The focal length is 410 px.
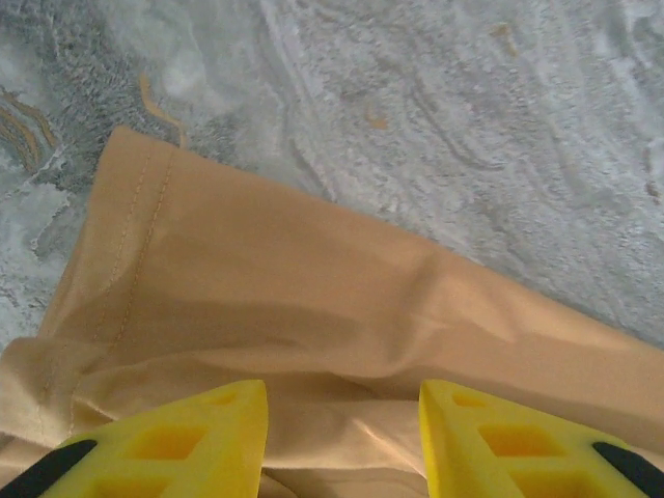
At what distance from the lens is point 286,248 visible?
0.137 metres

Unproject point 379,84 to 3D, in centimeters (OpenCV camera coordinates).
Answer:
(1.5, -5.9, 14.5)

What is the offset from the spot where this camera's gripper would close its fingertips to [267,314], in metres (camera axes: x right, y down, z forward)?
(-0.024, -0.013, 0.042)

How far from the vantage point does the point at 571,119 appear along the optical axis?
16.6 cm

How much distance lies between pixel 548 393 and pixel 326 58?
15.7cm

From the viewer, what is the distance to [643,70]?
173mm

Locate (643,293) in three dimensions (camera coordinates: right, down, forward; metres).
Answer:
(0.139, 0.020, 0.183)

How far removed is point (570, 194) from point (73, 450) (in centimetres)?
18.3

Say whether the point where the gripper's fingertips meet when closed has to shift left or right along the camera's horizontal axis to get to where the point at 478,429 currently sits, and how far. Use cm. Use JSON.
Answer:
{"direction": "right", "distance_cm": 2.3}

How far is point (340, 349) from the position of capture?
0.139m

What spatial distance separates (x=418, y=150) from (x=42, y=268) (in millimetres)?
131

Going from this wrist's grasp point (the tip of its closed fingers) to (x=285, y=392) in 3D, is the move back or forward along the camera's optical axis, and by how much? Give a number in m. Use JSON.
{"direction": "forward", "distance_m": 0.040}

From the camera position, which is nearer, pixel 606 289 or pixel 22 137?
pixel 22 137

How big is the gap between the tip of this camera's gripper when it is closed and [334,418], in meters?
0.042

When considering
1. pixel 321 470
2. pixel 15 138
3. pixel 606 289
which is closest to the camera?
pixel 15 138

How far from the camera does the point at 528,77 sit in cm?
16.0

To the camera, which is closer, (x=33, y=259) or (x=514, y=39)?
(x=33, y=259)

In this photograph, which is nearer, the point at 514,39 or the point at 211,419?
the point at 211,419

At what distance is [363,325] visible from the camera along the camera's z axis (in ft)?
0.469

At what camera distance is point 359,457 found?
0.134 meters

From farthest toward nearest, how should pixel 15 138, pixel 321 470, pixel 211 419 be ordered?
1. pixel 321 470
2. pixel 15 138
3. pixel 211 419

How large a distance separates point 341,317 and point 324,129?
2.60 inches

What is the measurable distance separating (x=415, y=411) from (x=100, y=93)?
14.6 centimetres

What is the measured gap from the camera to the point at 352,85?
143 millimetres

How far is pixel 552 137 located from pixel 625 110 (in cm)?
3.9

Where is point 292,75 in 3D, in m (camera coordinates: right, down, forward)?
(-0.015, -0.059, 0.138)

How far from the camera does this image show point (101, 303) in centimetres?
12.0
